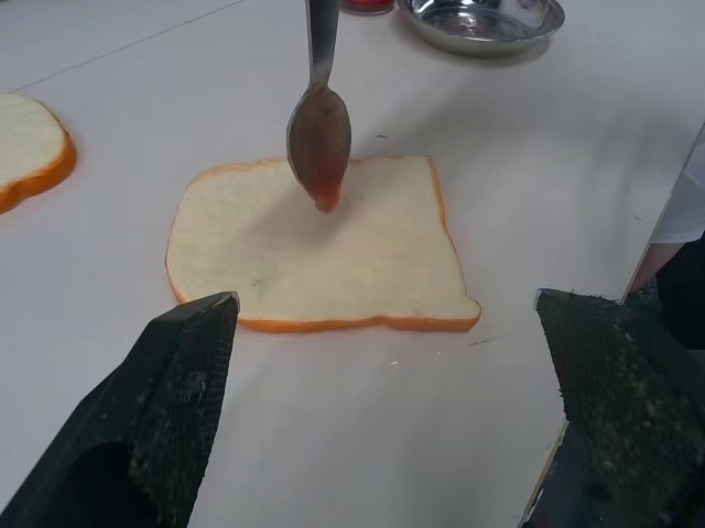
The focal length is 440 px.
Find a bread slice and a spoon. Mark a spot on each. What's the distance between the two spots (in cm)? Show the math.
Bread slice: at (320, 249), depth ≈ 20.5 cm
Spoon: at (320, 121), depth ≈ 15.8 cm
Gap in the image plane ≈ 4.5 cm
Depth gap = 20.5 - 15.8 = 4.7 cm
Straight-line distance = sqrt(gap in the image plane^2 + depth gap^2) = sqrt(4.5^2 + 4.7^2) = 6.5 cm
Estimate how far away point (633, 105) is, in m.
0.319
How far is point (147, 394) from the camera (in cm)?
6.2
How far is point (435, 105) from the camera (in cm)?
30.4
